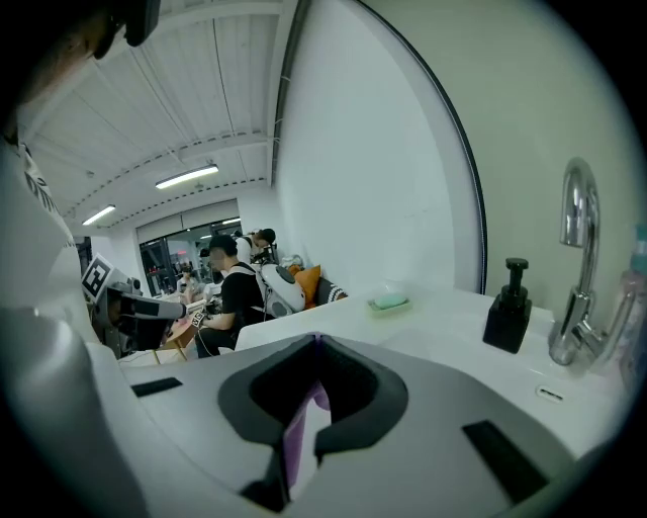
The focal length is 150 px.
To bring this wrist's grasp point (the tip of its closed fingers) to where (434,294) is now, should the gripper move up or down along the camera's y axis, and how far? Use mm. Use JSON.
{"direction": "down", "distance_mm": 33}

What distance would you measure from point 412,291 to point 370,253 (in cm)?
24.9

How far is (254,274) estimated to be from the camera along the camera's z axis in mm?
970

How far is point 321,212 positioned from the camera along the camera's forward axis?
100.0cm

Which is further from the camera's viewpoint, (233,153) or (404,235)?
(233,153)

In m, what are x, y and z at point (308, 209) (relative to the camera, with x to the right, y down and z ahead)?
(-0.101, -0.438, 1.267)

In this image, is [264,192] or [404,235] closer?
[404,235]

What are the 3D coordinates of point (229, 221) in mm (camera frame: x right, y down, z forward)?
(-2331, -1027, 3523)

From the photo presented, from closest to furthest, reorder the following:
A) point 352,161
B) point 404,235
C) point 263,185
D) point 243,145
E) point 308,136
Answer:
point 404,235 < point 352,161 < point 308,136 < point 243,145 < point 263,185

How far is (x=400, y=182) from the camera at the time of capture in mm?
376

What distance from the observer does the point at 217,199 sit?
10.679ft

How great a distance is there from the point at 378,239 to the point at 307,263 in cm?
124.6

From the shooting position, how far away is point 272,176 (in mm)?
3187

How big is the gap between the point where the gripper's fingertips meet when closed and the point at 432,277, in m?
0.391

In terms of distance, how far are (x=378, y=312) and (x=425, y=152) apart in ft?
1.358

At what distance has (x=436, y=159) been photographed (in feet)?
0.851

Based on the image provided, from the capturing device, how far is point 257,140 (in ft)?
6.179

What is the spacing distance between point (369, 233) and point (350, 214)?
155mm

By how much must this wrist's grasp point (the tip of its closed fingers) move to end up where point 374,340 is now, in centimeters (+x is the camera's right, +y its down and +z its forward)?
(12.0, 11.4, 18.2)

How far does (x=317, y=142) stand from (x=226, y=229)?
11.911ft

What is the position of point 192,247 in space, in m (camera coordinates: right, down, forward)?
(-3.320, -0.353, 3.267)

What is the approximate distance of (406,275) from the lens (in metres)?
0.440

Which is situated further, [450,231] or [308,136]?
[308,136]

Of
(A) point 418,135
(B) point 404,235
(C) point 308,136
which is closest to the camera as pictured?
(A) point 418,135

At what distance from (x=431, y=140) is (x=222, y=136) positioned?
272.8 centimetres

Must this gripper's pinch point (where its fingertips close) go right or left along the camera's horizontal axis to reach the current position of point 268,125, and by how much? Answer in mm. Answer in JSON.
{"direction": "left", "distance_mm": 698}

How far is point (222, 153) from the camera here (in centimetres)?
204.0
